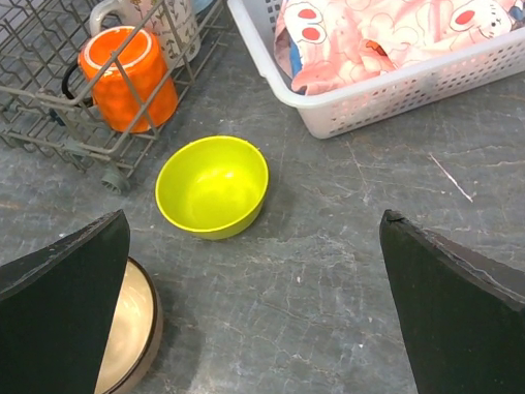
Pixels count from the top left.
Suppose a tracker confused the two and placed the thin white scratch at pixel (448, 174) at the orange mug at pixel (143, 62)'s location. In the image, is its error toward the left or right?
Left
Pushing the patterned mug at pixel (130, 3) rightward: does that bring it nearer the image centre?
Yes
Which piece, right or left, would the orange mug at pixel (143, 62) land in if the picture were sliced top to bottom at a point between the orange mug at pixel (143, 62) and the thin white scratch?
Left
Suppose the picture is drawn on a screen starting at its bottom row. Which shows up first, the patterned mug at pixel (130, 3) or the thin white scratch?
The thin white scratch
